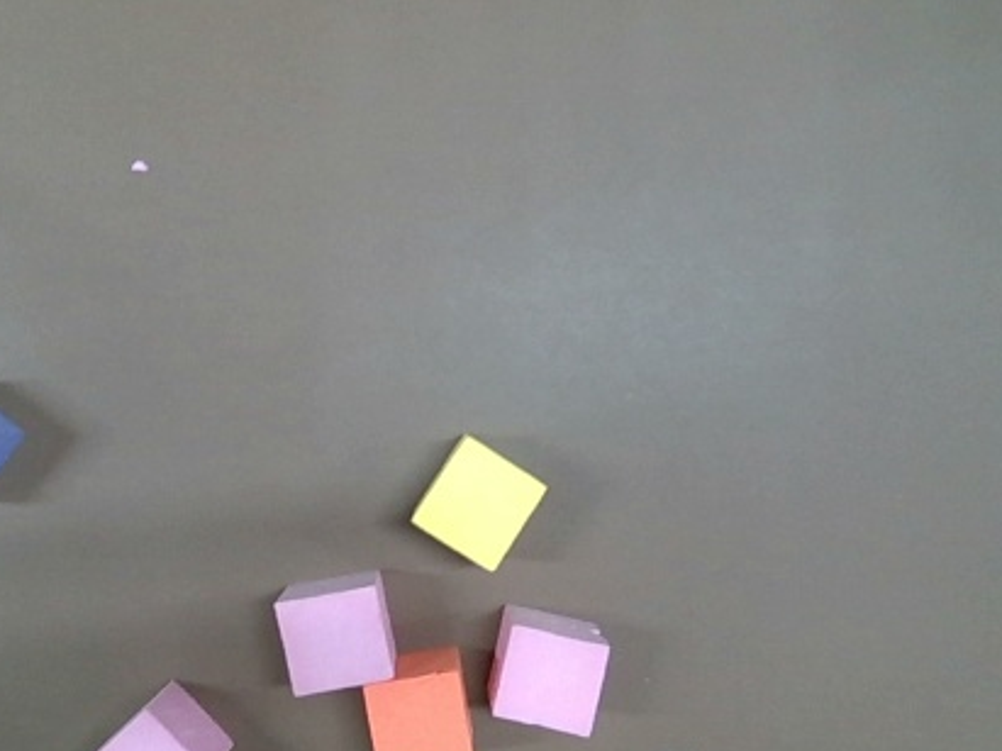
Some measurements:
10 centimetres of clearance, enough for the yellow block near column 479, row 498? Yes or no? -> Yes.
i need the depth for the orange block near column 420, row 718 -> 57.8 centimetres.
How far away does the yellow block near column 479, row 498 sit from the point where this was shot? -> 57.4 centimetres.
